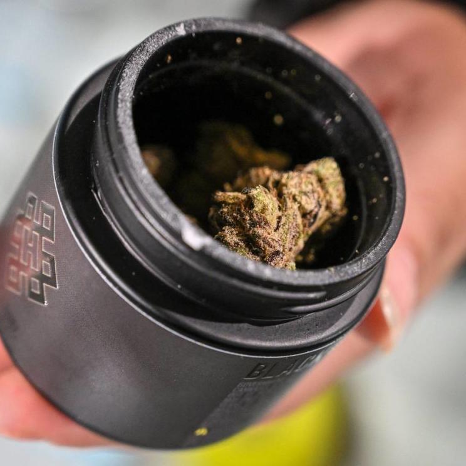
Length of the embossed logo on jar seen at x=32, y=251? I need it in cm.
~2.1 centimetres

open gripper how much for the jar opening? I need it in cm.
~6.5 centimetres

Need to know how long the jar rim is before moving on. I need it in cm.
~5.8 centimetres

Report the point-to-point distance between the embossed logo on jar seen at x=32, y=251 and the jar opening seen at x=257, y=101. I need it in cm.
~5.9 centimetres

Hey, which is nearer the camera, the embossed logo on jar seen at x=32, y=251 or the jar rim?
The jar rim

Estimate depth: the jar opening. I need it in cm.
~19.9 centimetres

